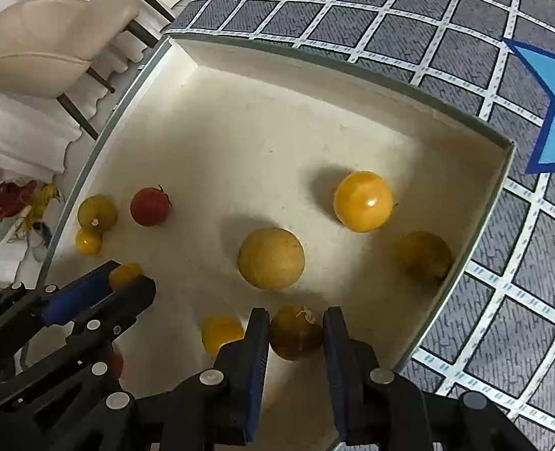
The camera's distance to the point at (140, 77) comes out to 175 millimetres.
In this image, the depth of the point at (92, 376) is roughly 89 millimetres.
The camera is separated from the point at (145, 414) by 64 millimetres.
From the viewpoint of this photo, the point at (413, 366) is 113 millimetres away.
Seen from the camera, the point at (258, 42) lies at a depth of 141 millimetres.
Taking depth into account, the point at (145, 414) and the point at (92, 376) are 42 millimetres apart.
